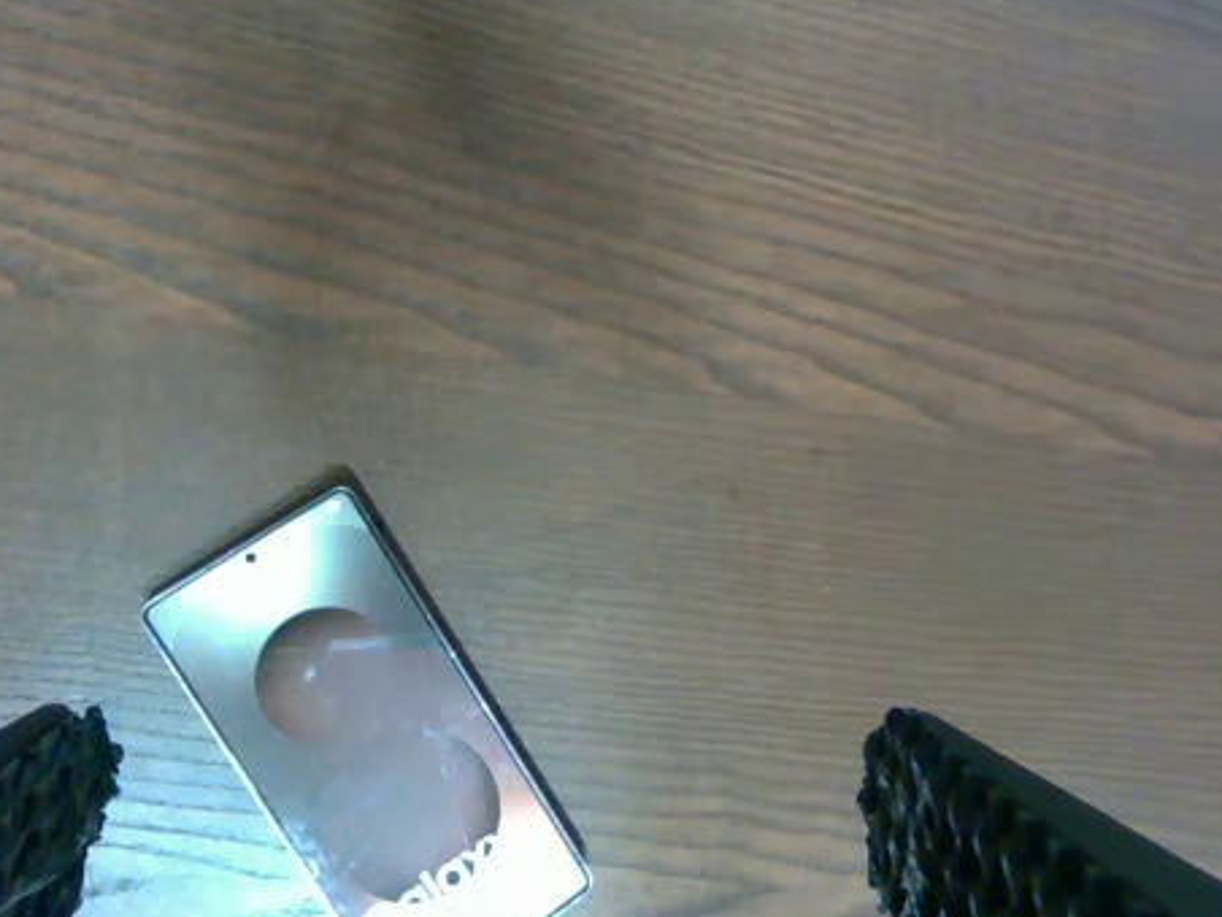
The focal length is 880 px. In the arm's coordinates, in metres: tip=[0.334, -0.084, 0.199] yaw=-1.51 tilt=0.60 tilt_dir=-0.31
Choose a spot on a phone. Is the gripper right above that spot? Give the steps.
Phone: pixel (301, 634)
Spot straight below the gripper: (343, 608)
Gap right in the image ≈ -0.013 m
Gap up in the image ≈ -0.008 m
Image right, in the arm's axes = (cos(yaw), sin(yaw)) = (cos(-1.51), sin(-1.51)) = (0.061, -0.998)
Image up, in the arm's axes = (-sin(yaw), cos(yaw)) = (0.998, 0.061)
Move = gap right × image right + gap up × image up = -0.013 × (0.061, -0.998) + (-0.008) × (0.998, 0.061) = (-0.009, 0.012) m
New position = tip + move = (0.334, -0.084) + (-0.009, 0.012) = (0.325, -0.072) m
Length of the move = √((-0.009)² + 0.012²) = 0.015 m
Lined up (within 0.02 m)? 0.015 < 0.02, so yes
